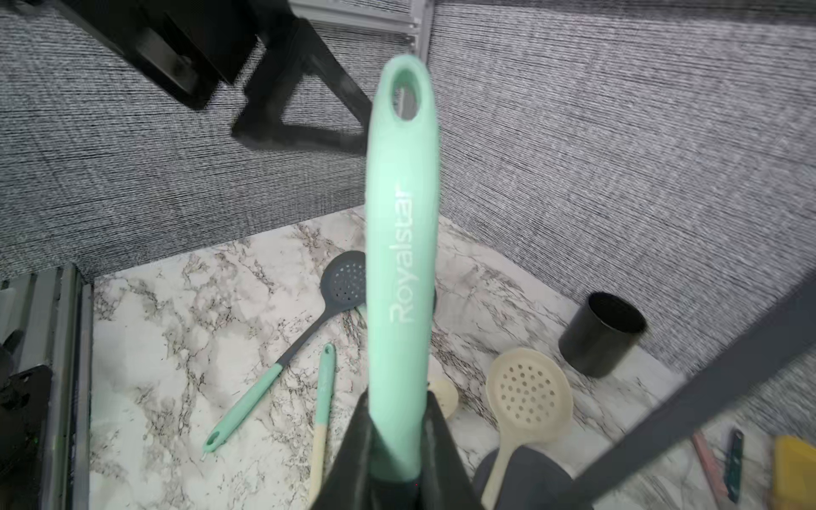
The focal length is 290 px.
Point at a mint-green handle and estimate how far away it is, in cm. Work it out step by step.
Location: (403, 142)
Endpoints: (366, 267), (434, 269)
Size in the image = √((434 − 366)² + (269 − 267)²) = 68 px
Real size ≈ 1.5 cm
Depth = focal length × real size / size in the image = 290 × 1.5 / 68 = 6.4 cm
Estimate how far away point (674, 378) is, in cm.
46.4
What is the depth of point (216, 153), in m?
0.58
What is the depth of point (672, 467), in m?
0.36
